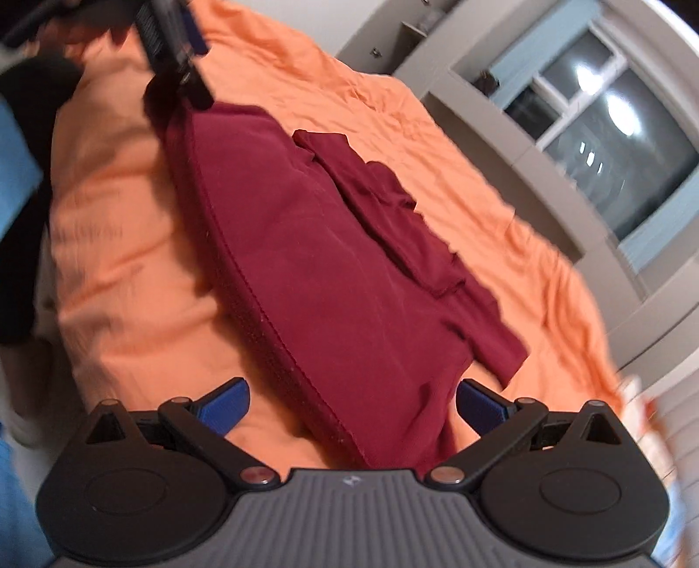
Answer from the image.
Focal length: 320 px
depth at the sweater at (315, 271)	0.212 m.
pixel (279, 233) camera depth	0.207 m.
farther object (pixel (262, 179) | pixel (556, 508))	Pixel (262, 179).
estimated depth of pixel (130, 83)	0.177 m.
